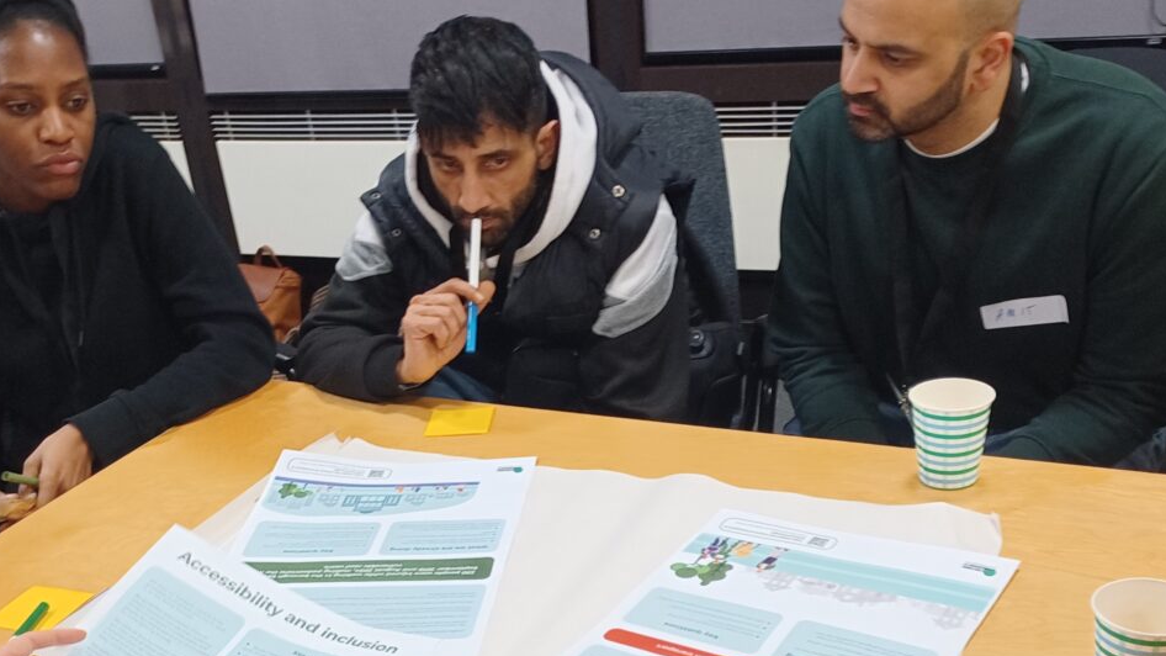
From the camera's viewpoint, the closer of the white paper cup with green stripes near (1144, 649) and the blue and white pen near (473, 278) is the white paper cup with green stripes.
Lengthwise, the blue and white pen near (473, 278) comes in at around 0.16 meters.
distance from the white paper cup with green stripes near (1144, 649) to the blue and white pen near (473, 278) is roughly 1.00 meters
